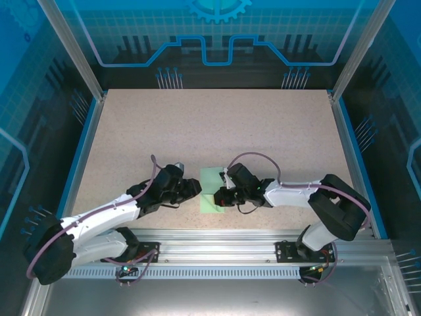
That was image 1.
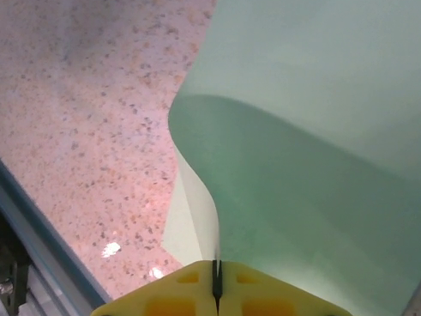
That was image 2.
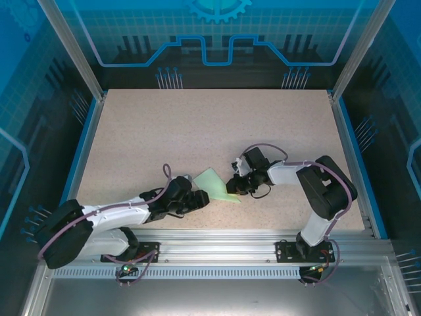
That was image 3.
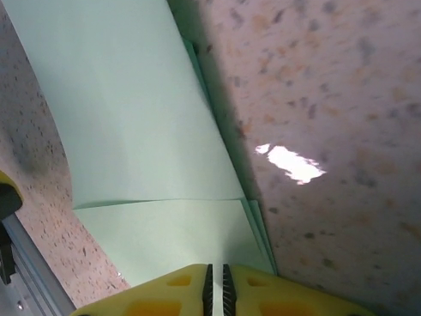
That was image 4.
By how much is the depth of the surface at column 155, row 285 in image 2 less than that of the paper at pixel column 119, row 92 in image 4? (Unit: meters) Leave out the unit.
0.036
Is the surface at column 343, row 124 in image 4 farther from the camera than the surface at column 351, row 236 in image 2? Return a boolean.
false
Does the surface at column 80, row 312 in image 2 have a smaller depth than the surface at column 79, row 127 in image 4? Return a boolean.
false
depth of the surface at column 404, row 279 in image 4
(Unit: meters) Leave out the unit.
0.061
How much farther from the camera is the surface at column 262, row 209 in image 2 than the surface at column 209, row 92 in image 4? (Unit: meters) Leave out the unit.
0.035
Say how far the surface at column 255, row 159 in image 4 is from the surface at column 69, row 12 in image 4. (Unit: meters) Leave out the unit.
0.093
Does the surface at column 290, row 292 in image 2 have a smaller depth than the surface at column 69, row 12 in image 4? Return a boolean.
true
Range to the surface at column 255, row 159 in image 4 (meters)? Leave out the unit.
0.079
